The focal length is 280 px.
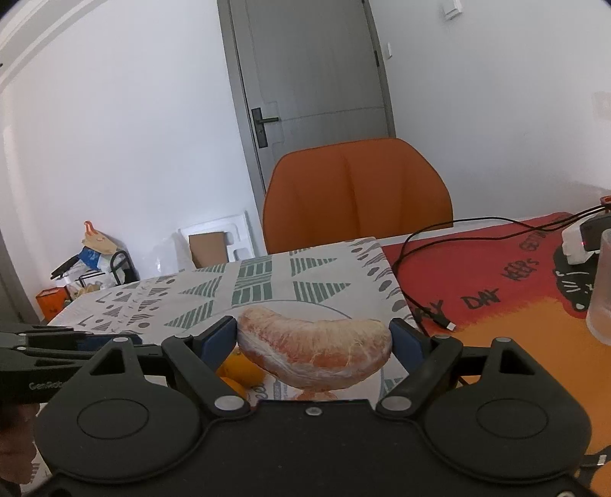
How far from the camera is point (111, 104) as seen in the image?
1.327m

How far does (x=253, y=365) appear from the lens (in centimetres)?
22.3

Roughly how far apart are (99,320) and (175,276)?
175 mm

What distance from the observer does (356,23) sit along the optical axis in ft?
4.206

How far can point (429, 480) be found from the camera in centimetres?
3.3

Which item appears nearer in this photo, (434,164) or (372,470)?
(372,470)

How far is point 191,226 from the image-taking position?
1.695 meters

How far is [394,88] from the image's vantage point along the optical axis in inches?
53.76

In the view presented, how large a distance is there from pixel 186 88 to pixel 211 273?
146.4 cm

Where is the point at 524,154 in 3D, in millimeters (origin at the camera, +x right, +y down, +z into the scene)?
(580, -271, 597)

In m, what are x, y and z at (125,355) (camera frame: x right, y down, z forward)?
(-0.058, 0.031, 0.069)

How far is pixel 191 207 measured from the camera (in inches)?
65.05

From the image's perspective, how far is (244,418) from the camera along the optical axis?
0.168 ft

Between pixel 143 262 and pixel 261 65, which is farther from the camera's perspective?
pixel 143 262

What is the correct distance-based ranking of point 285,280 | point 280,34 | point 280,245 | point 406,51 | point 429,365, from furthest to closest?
1. point 280,34
2. point 406,51
3. point 280,245
4. point 285,280
5. point 429,365

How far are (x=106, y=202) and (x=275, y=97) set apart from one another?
133.3cm

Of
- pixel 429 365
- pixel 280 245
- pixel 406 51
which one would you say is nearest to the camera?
pixel 429 365

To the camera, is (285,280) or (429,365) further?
(285,280)

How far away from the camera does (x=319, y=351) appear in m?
0.104

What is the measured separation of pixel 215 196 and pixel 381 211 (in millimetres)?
1219

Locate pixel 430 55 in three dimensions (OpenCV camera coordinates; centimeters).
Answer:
(47.5, -80.4, 88.9)

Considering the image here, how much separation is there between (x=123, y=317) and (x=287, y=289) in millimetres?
280

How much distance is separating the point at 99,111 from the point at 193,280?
180.2cm
